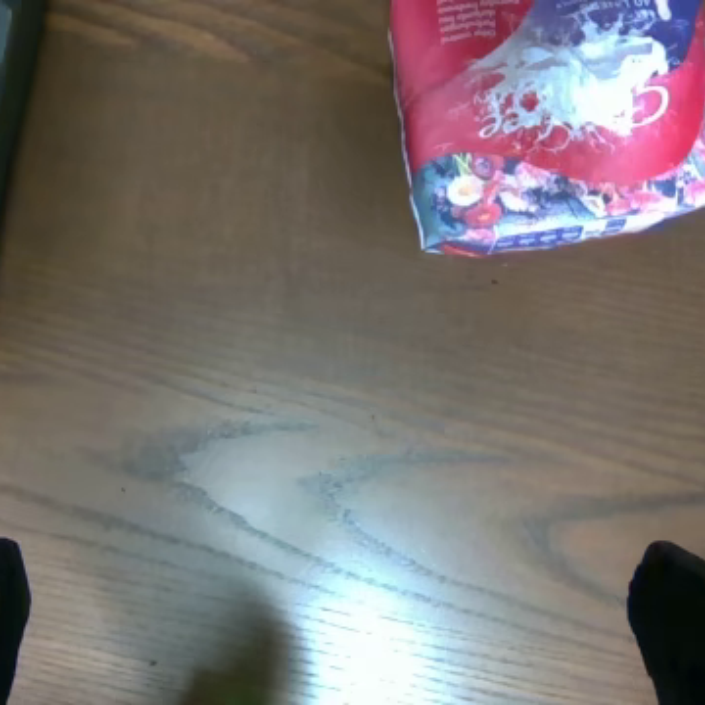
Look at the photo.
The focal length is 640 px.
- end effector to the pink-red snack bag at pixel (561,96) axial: 0.212 meters.
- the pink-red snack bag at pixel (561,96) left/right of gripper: Right.
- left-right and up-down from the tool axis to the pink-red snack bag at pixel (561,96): 0.099 meters to the right, then 0.052 meters up.
